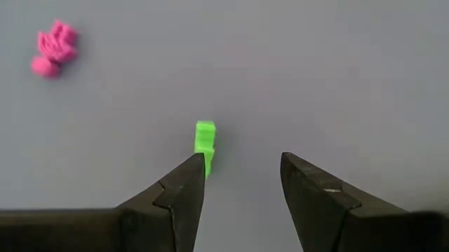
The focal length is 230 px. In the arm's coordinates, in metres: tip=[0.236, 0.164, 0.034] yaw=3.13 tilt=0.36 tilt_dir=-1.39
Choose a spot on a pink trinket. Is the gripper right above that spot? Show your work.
Pink trinket: at (53, 48)
Going straight down, the gripper lands at: (244, 155)
Offset right in the image ≈ -0.114 m
Offset up in the image ≈ 0.064 m
Image right, in the arm's axes = (cos(yaw), sin(yaw)) = (cos(3.13), sin(3.13)) = (-1.000, 0.012)
Image up, in the arm's axes = (-sin(yaw), cos(yaw)) = (-0.012, -1.000)
Move = offset right × image right + offset up × image up = -0.114 × (-1.000, 0.012) + 0.064 × (-0.012, -1.000) = (0.113, -0.065) m
Target = tip + move = (0.236, 0.164) + (0.113, -0.065) = (0.349, 0.099) m
Distance to move = √(0.113² + (-0.065)²) = 0.130 m
Lined up (within 0.02 m)? 0.130 ≥ 0.02, so no
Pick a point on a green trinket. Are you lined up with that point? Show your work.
Green trinket: at (204, 136)
Going straight down, the gripper lands at: (244, 155)
Offset right in the image ≈ -0.023 m
Offset up in the image ≈ 0.012 m
Image right, in the arm's axes = (cos(yaw), sin(yaw)) = (cos(3.13), sin(3.13)) = (-1.000, 0.012)
Image up, in the arm's axes = (-sin(yaw), cos(yaw)) = (-0.012, -1.000)
Move = offset right × image right + offset up × image up = -0.023 × (-1.000, 0.012) + 0.012 × (-0.012, -1.000) = (0.023, -0.012) m
Target = tip + move = (0.236, 0.164) + (0.023, -0.012) = (0.259, 0.152) m
Distance to move = √(0.023² + (-0.012)²) = 0.026 m
Lined up (within 0.02 m)? 0.026 ≥ 0.02, so no
